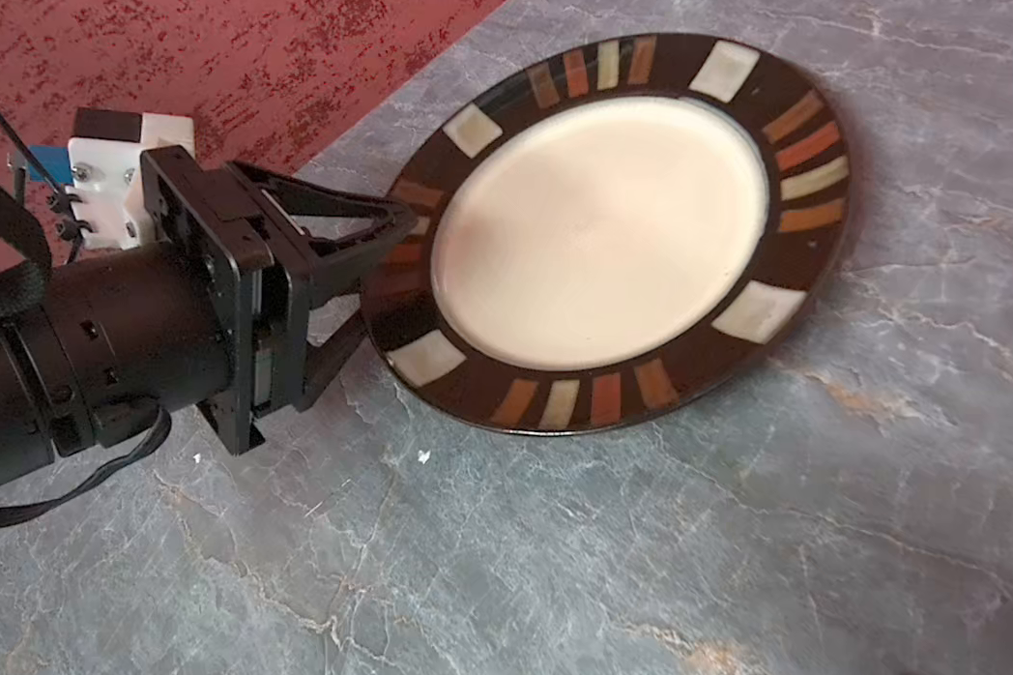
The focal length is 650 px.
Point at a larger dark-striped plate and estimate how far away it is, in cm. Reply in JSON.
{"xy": [508, 397], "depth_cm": 26.3}
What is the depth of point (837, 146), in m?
0.26
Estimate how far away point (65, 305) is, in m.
0.20
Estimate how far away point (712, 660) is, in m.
0.21
